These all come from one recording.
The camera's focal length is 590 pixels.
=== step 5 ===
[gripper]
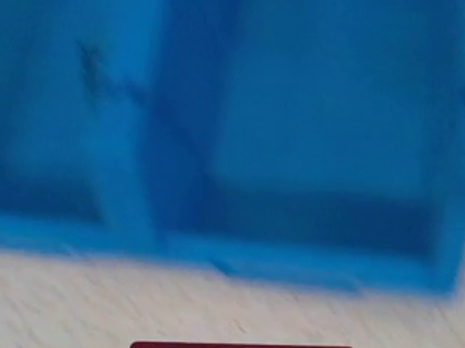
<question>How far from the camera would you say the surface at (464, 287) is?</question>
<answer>31.2 cm</answer>
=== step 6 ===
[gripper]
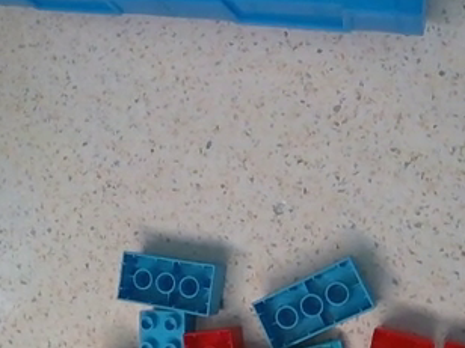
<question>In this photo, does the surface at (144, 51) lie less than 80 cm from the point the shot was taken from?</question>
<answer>Yes</answer>
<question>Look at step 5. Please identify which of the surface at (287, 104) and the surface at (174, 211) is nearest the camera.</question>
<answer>The surface at (174, 211)</answer>
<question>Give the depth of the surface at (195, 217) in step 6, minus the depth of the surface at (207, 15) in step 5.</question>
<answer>5.5 cm</answer>
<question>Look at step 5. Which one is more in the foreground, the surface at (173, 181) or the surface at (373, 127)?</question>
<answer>The surface at (173, 181)</answer>
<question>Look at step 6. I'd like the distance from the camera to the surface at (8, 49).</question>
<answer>45.7 cm</answer>
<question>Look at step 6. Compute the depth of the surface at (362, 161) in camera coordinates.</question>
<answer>36.0 cm</answer>
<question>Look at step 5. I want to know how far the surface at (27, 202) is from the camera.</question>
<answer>38.1 cm</answer>
